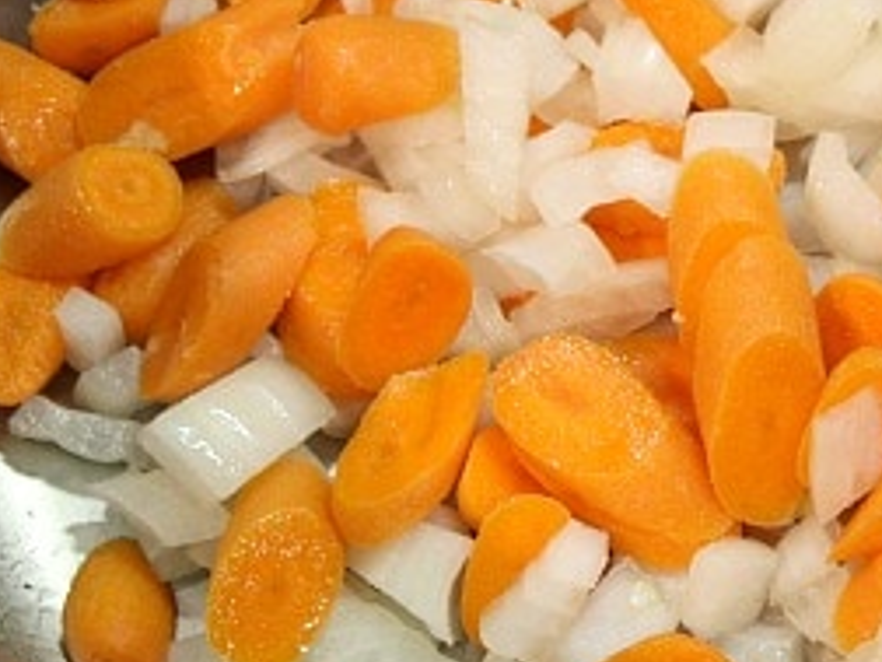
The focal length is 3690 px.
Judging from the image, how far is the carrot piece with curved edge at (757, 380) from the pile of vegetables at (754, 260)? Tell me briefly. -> Just about 1.6 centimeters.
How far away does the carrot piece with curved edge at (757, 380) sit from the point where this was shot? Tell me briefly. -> It's 45.7 centimeters away.
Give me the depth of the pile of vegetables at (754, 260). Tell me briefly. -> About 46.5 centimeters from the camera.
